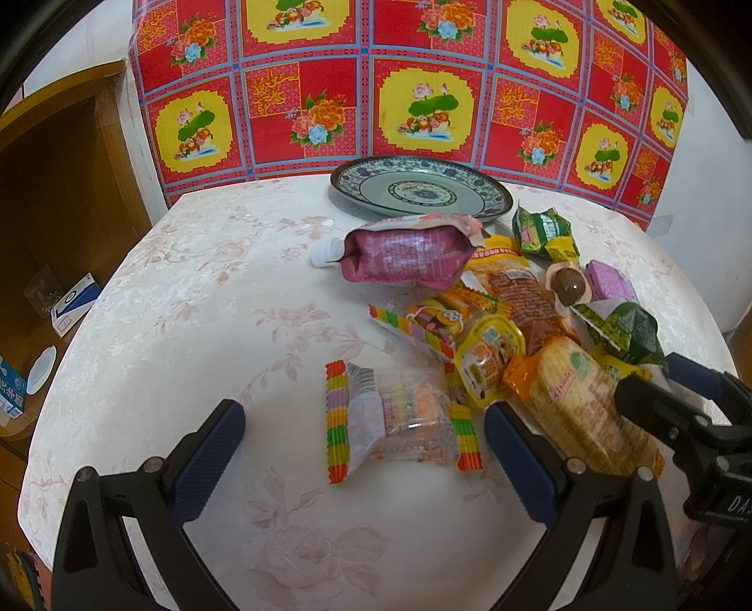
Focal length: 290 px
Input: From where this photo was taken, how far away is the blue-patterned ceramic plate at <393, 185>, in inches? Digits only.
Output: 10.6
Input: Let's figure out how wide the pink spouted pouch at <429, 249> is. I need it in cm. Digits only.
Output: 3.0
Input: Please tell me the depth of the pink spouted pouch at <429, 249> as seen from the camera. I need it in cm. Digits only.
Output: 11.5
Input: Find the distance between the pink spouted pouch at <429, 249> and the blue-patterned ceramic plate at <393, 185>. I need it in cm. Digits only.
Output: 18.9
